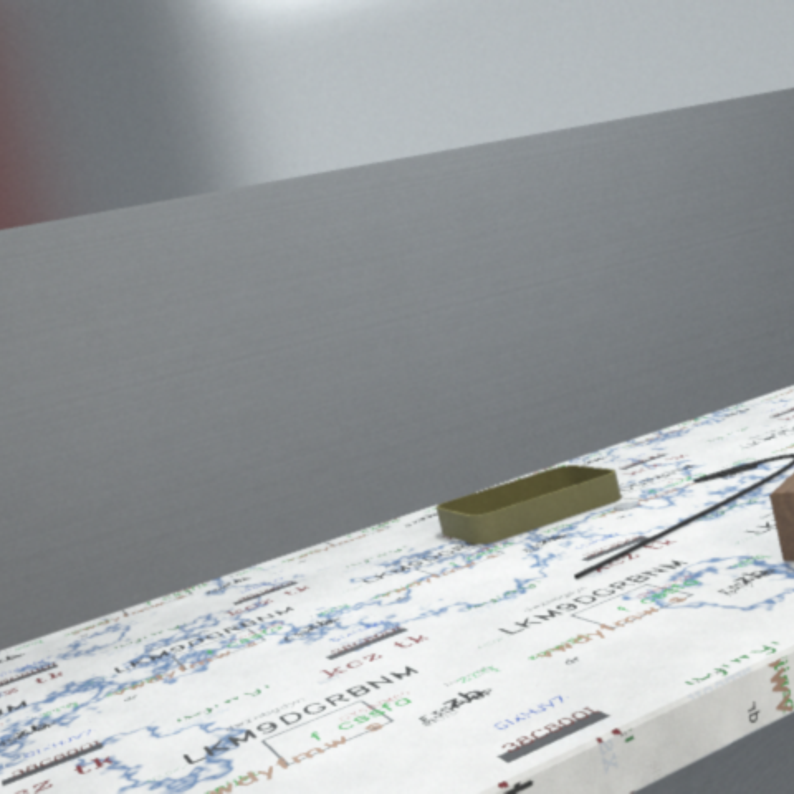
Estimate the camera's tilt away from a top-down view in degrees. 85
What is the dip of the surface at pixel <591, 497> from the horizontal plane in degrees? 90
